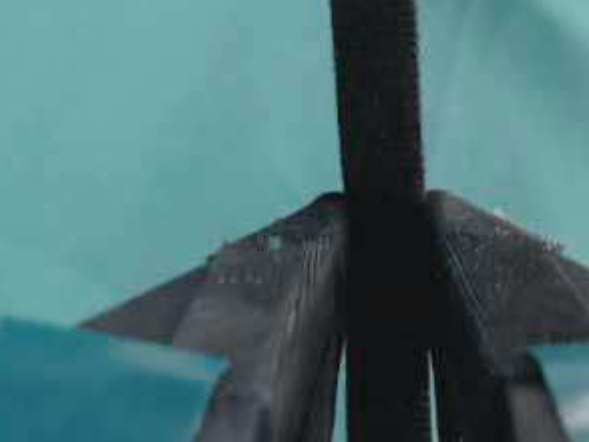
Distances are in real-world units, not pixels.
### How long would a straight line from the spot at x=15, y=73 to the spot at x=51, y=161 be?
1.3 inches

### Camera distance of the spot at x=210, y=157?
16.6 inches

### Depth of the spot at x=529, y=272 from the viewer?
4.6 inches

